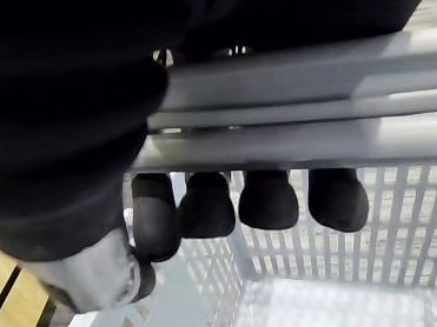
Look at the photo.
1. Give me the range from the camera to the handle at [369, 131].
Approximately 8.5 centimeters
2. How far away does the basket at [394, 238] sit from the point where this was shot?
Approximately 30.9 centimeters
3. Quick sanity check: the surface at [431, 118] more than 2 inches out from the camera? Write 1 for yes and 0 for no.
1
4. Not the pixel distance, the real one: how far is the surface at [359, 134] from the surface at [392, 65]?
Approximately 1.6 centimeters
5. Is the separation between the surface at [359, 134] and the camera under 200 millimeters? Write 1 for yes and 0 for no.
1
